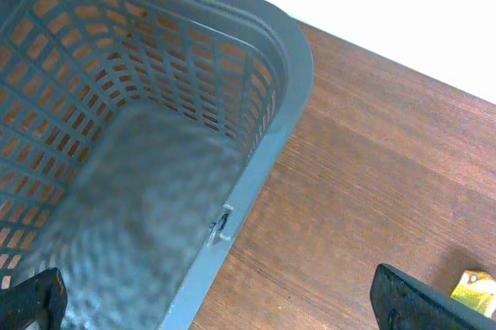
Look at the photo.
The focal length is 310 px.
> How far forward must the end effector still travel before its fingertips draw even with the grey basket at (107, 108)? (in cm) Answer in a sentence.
For the fingertips to be even with the grey basket at (107, 108), the arm must advance 40.1 centimeters.
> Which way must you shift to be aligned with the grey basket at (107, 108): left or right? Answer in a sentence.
The lateral correction needed for the grey basket at (107, 108) is to the left.
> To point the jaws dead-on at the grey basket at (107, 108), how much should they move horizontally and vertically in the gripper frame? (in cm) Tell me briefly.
Move 17.4 centimeters left and 4.9 centimeters down.
